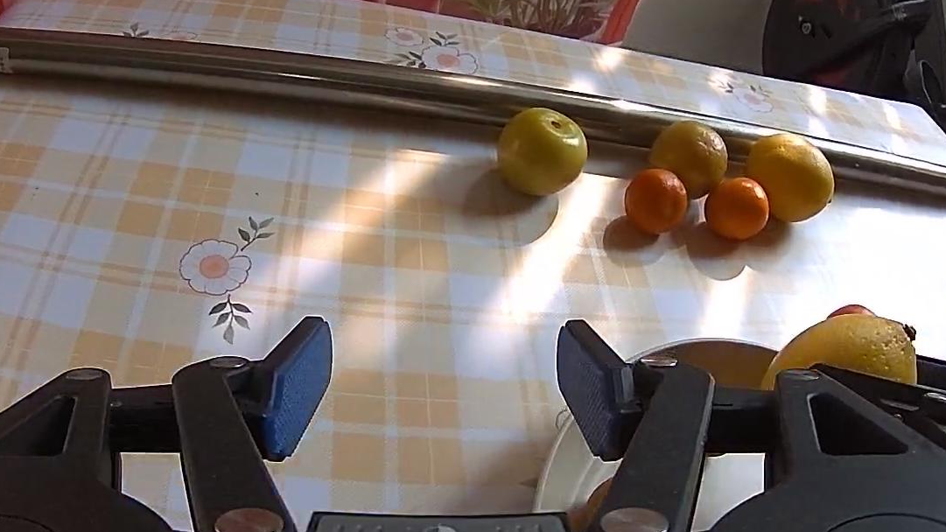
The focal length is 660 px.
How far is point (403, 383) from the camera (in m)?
0.248
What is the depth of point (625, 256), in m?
0.329
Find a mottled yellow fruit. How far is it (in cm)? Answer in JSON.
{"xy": [689, 148], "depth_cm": 35.1}
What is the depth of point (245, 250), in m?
0.279
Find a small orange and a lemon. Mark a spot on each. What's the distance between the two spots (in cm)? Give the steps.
Small orange: pixel (655, 199), depth ≈ 33.2 cm
Lemon: pixel (791, 167), depth ≈ 35.4 cm
Offset in the image plane ≈ 10.0 cm
Depth offset = 35.4 - 33.2 = 2.2 cm
Distance = sqrt(offset in the image plane^2 + depth offset^2) = sqrt(10.0^2 + 2.2^2) = 10.2 cm
